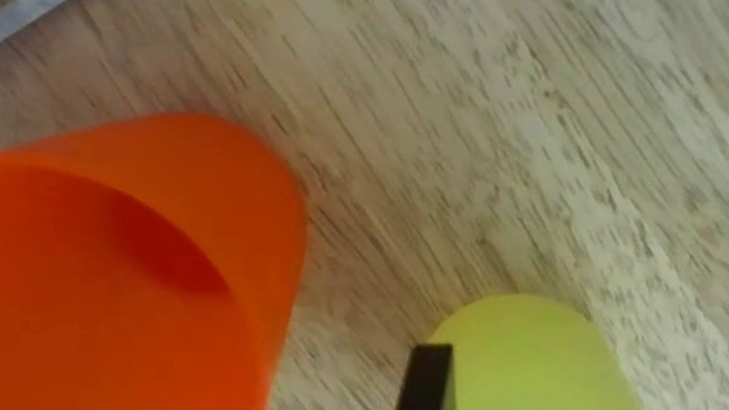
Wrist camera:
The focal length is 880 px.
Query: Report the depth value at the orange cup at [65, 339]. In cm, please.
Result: Around 21.7 cm.
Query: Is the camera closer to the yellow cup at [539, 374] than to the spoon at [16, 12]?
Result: Yes
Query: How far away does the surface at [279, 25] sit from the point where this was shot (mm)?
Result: 231 mm from the camera.
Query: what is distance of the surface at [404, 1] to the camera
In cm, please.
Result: 22.3 cm from the camera.
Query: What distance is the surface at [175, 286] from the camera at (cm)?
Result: It's roughly 25.2 cm from the lens.
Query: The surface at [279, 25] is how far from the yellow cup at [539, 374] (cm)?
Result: Around 11.0 cm, point to point.
